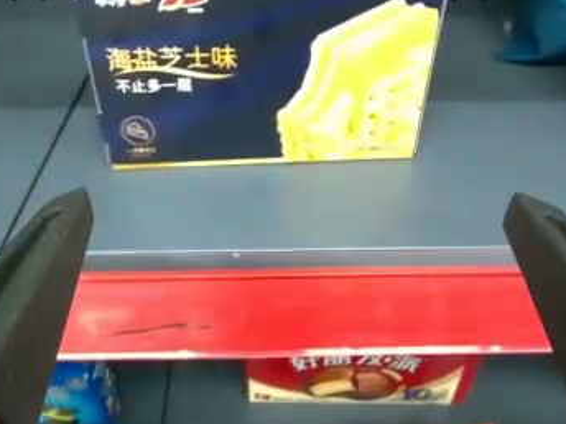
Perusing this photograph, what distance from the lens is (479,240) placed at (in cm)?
23.7

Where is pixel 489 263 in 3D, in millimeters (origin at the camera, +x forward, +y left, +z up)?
(232, -88, -22)

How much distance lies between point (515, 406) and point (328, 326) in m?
0.479

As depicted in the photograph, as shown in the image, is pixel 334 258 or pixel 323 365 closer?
pixel 334 258

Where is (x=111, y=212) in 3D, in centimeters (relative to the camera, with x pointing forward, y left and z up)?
(24.9, 8.1, 0.0)

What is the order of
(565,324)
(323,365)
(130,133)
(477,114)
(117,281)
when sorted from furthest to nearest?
(323,365) > (477,114) > (130,133) > (117,281) > (565,324)

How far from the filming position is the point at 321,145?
0.275 metres

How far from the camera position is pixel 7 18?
429mm

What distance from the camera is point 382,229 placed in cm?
24.3

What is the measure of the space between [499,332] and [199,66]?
0.179m

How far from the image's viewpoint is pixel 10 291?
0.089m

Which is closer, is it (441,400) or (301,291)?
(301,291)

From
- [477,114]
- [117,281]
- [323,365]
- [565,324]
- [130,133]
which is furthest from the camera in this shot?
[323,365]

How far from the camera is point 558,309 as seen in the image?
104 millimetres

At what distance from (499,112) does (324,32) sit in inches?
5.51

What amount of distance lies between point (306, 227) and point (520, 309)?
0.325 feet

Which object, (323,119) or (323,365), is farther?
(323,365)

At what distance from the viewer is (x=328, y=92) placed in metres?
0.257

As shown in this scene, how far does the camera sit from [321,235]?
23.8cm

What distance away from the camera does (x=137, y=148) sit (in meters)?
0.269

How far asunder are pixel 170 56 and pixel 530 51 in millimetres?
254

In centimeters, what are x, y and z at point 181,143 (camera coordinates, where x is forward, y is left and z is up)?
(26.8, 5.1, 3.4)

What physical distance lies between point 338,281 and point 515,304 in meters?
0.078
